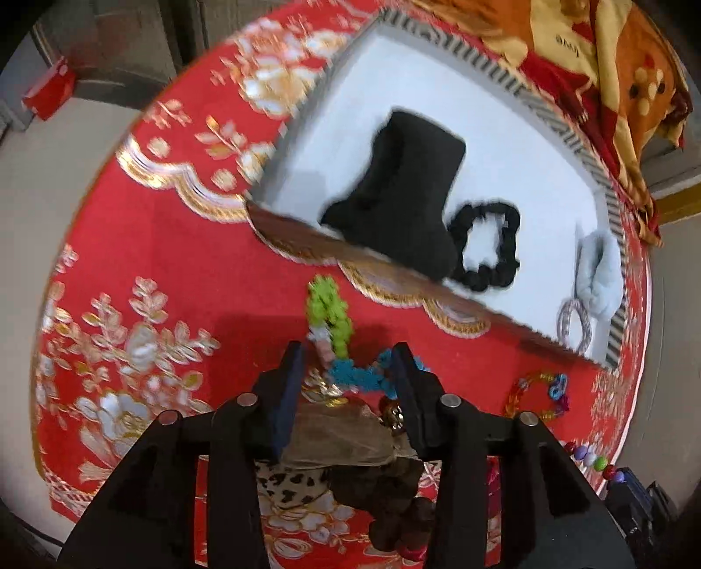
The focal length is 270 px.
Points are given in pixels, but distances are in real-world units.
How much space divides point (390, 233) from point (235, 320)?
0.08 meters

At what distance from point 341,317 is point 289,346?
0.03 meters

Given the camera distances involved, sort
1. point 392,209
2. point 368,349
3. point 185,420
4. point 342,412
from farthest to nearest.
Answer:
point 368,349 → point 342,412 → point 392,209 → point 185,420

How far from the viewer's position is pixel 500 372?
0.15 m

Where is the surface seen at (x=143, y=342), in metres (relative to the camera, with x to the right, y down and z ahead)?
(-0.106, 0.029, 0.109)

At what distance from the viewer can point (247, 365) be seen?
0.399 ft

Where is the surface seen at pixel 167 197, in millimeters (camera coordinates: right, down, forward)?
(-98, -48, 117)

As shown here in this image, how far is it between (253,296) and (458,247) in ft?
0.36

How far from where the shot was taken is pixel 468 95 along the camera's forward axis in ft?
0.58

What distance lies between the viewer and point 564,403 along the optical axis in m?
0.16

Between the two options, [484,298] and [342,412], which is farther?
[484,298]

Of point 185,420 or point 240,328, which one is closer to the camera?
point 185,420

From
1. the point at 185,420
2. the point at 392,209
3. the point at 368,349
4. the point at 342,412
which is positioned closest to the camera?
the point at 185,420

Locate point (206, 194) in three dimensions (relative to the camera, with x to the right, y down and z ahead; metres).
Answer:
(-0.075, -0.049, 0.124)

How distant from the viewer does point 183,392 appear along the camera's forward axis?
11.2 centimetres

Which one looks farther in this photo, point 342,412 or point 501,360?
point 501,360

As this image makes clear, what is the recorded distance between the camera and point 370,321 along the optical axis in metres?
0.14

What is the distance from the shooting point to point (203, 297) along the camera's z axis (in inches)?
4.72

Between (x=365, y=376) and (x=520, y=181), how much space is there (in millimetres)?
195

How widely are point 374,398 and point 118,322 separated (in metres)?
0.15

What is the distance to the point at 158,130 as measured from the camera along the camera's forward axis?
4.35 inches

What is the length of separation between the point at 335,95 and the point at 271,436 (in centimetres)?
18.6

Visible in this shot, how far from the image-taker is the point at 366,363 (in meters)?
0.14
